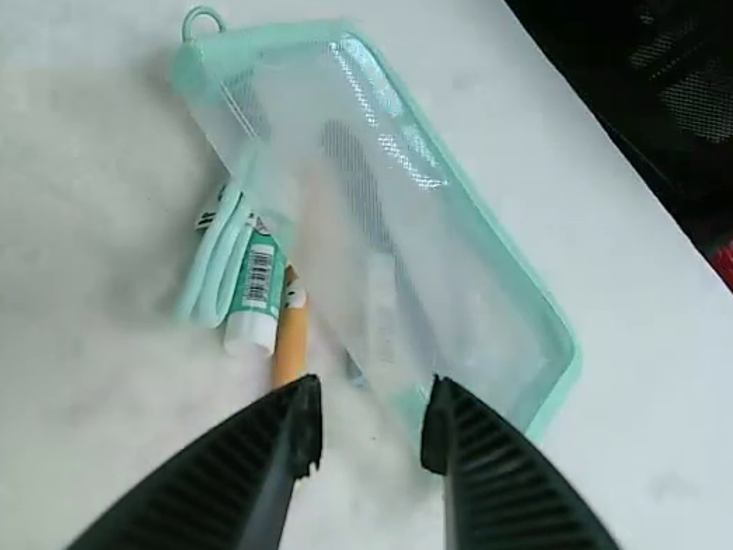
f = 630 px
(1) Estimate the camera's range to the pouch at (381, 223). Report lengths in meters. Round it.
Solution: 0.30 m
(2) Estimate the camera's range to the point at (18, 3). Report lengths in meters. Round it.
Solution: 0.25 m
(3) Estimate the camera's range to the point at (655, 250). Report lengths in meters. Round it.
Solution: 0.44 m
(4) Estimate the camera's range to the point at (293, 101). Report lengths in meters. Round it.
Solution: 0.30 m
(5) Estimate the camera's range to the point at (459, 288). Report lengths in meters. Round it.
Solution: 0.32 m
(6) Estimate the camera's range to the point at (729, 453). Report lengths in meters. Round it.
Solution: 0.40 m
